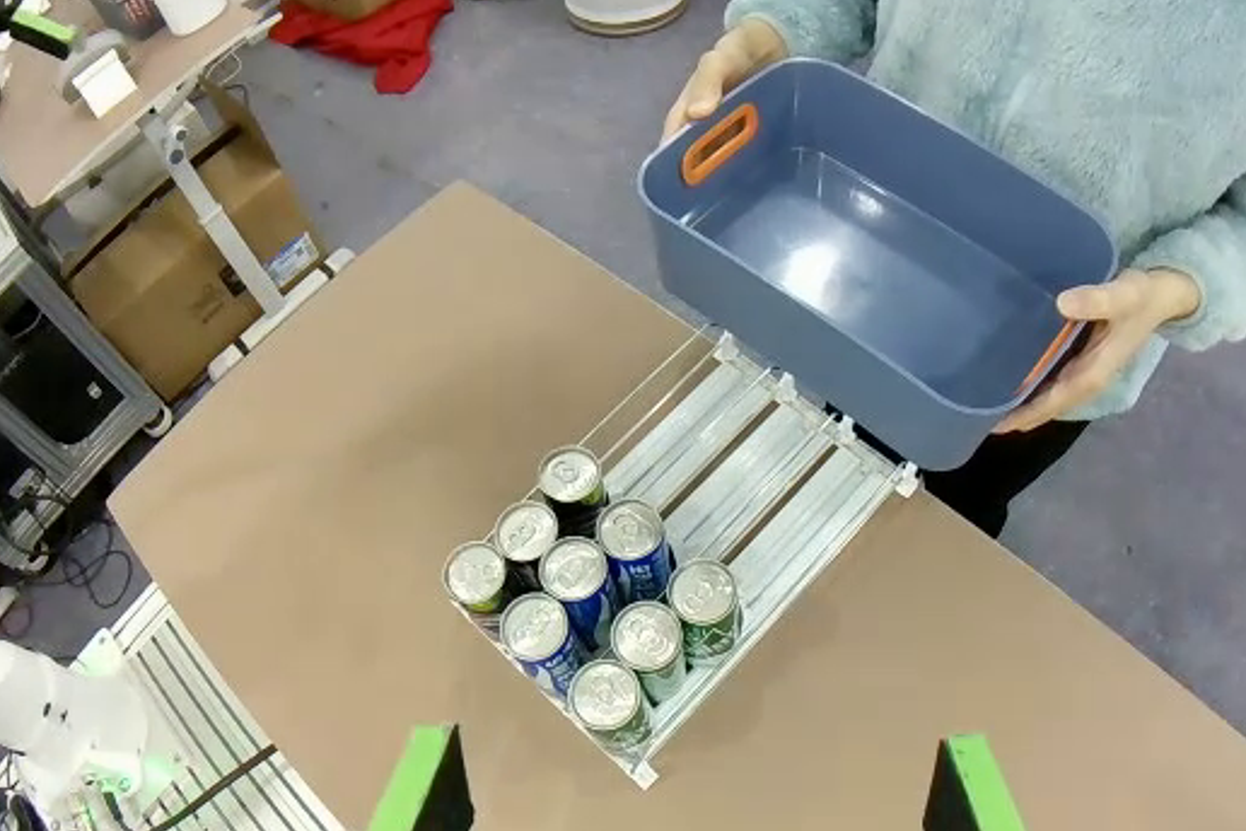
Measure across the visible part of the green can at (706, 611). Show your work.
Physical size ≈ 4.4 cm
Endpoints: (679, 619), (738, 603)
Size in the image = sqrt((738 - 679)^2 + (619 - 603)^2) = 61 px
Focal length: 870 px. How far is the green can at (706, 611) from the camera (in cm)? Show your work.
Depth = focal length * physical size / size in the image = 870 * 4.4 / 61 = 62.8 cm
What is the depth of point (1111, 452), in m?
1.818
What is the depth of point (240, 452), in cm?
87.9
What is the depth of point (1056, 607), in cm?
75.3
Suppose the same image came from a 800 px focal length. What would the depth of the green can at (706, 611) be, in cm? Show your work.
Depth = focal length * physical size / size in the image = 800 * 4.4 / 61 = 57.7 cm
